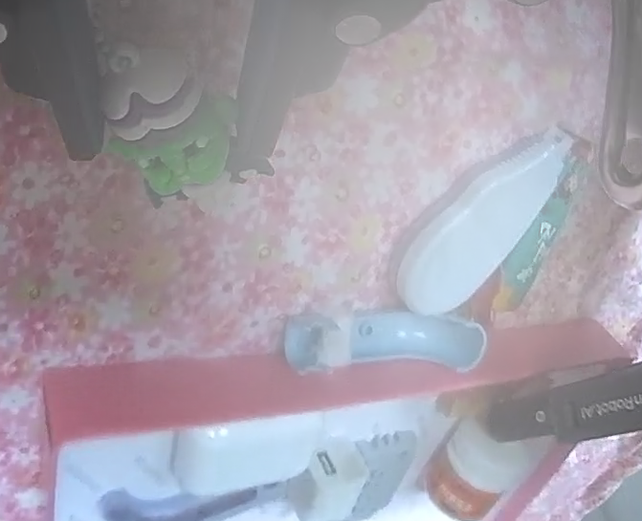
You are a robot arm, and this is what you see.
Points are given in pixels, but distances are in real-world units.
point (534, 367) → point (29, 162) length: 8.2 inches
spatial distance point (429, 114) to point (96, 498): 7.4 inches
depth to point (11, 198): 5.3 inches
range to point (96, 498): 8.2 inches
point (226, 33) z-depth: 5.4 inches
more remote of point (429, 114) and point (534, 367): point (534, 367)
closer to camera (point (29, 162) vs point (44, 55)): point (44, 55)
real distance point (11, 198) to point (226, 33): 2.7 inches
